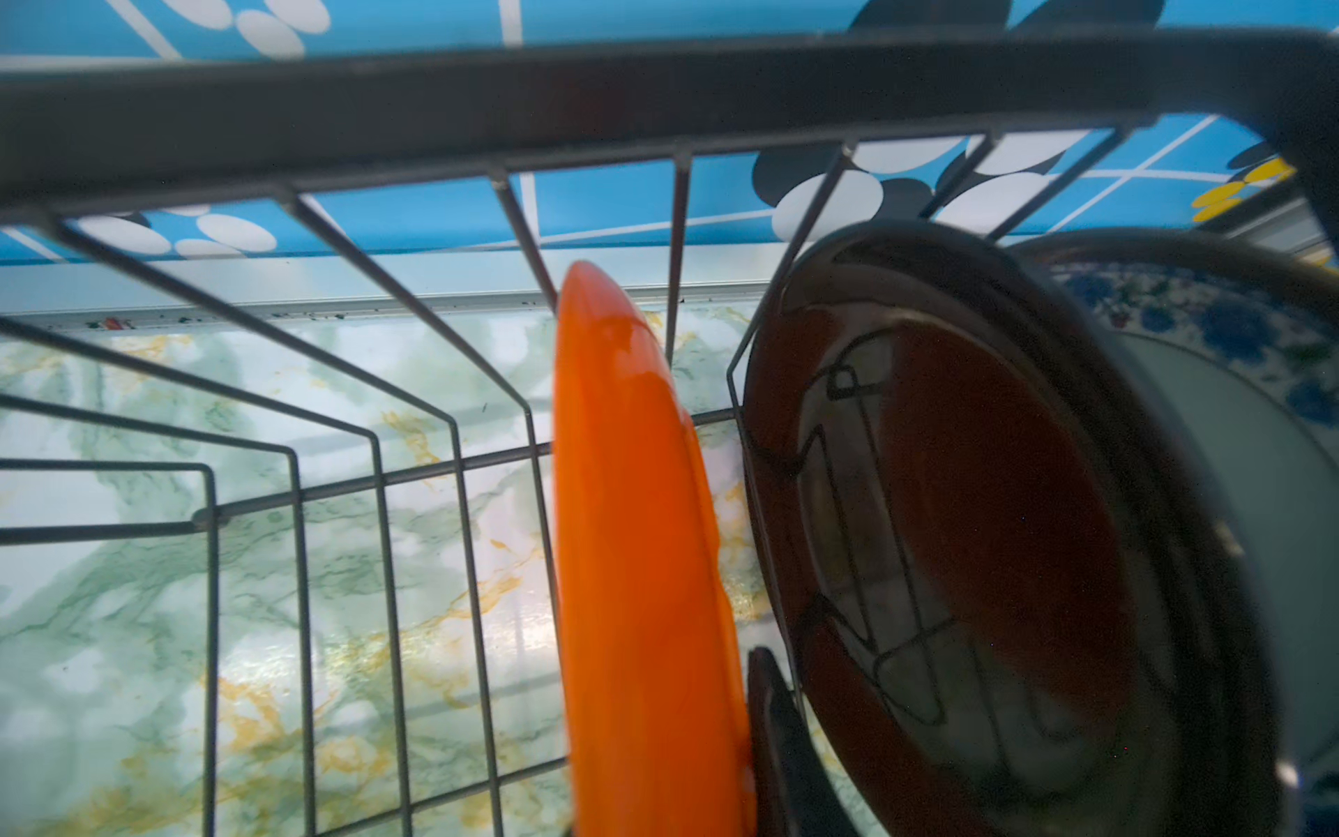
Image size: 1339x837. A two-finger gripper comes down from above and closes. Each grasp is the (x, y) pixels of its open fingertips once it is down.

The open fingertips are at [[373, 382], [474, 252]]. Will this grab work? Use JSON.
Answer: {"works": true}

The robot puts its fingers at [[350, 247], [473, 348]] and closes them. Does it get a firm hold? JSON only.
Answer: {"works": true}

